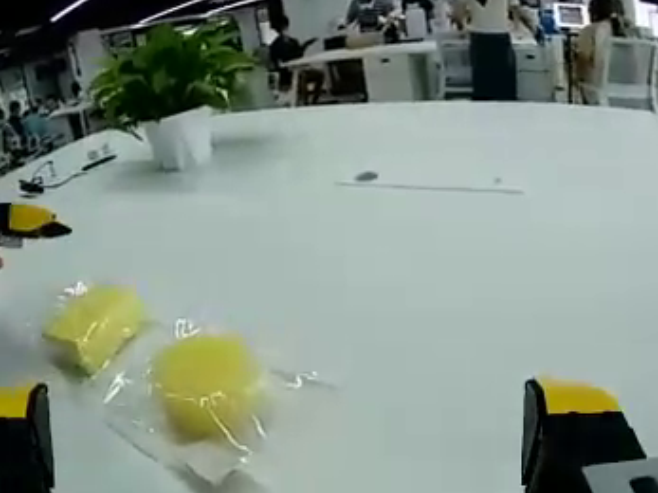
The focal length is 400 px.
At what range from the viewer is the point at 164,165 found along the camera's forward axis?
85.7 centimetres

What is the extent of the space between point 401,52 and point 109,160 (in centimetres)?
260.8

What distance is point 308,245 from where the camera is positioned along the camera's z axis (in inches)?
19.04

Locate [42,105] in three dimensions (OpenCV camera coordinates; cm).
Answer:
(-465.8, -225.8, 501.6)

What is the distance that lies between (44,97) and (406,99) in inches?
227.04

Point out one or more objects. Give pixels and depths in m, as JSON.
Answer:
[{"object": "white table", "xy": [475, 277], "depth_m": 0.379}, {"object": "round block", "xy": [207, 383], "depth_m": 0.253}, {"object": "square block", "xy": [93, 325], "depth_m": 0.324}]

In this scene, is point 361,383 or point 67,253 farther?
point 67,253

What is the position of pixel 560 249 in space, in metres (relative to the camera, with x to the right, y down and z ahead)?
(0.257, 0.008, 0.391)

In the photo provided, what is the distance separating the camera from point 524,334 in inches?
11.88

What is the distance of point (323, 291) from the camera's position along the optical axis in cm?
39.9

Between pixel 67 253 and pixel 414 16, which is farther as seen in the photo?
pixel 414 16

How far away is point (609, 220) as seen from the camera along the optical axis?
41.7 centimetres

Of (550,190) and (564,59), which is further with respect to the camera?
(564,59)

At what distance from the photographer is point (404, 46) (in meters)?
3.15

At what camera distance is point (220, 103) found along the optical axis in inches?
31.30

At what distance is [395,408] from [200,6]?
6605 mm

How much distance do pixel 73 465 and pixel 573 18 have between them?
3.73m

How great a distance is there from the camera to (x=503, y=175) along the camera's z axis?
1.904ft
